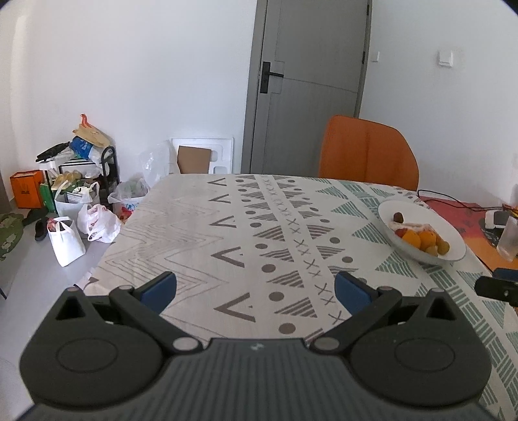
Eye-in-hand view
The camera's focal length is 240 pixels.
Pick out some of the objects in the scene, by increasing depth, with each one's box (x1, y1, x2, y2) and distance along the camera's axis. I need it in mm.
- orange fruit: [419, 231, 437, 251]; 350 mm
- orange fruit: [402, 229, 421, 249]; 352 mm
- white bowl: [378, 200, 466, 265]; 455 mm
- brown leather chair: [319, 115, 419, 191]; 835 mm
- white tote bag: [47, 217, 86, 267]; 1077 mm
- white plastic bag: [78, 204, 122, 243]; 1237 mm
- white plastic bag: [55, 182, 100, 221]; 1255 mm
- gray door: [251, 0, 368, 176]; 1432 mm
- white plastic bag: [108, 179, 149, 221]; 1492 mm
- white plastic bag: [139, 141, 180, 188]; 1512 mm
- black metal rack: [58, 146, 120, 210]; 1529 mm
- brown cardboard piece: [177, 146, 211, 174]; 1678 mm

